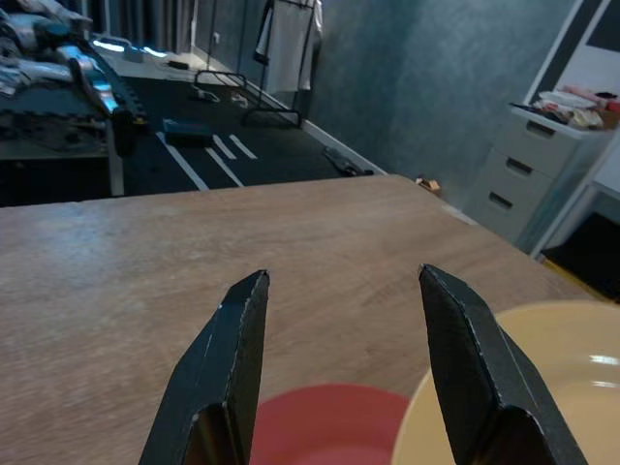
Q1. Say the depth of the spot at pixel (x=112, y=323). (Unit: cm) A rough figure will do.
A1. Estimated at 28 cm.

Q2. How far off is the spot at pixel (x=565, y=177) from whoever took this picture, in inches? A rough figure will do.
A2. Roughly 54 in.

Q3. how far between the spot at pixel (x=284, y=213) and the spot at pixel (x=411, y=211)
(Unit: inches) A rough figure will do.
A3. Roughly 8 in.

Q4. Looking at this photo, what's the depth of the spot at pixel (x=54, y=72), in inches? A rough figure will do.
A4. Depth: 54 in.

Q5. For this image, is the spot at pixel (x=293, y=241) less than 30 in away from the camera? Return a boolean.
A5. true

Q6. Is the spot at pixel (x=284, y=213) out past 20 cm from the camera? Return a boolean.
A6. true

